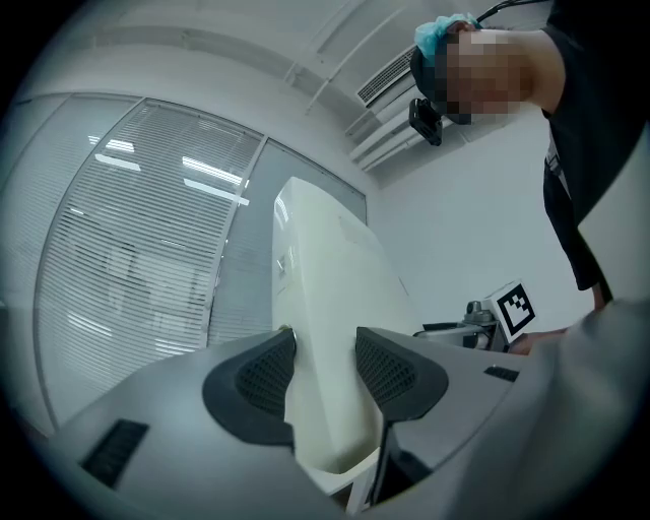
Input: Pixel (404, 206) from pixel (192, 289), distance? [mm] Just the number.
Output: 1780
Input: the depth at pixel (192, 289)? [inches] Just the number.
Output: 22.3
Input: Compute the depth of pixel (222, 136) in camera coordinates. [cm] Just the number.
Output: 77.3
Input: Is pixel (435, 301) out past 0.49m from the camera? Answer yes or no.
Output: yes
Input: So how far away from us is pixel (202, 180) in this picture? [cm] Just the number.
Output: 67.2
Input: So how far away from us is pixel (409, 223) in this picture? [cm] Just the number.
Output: 132.9
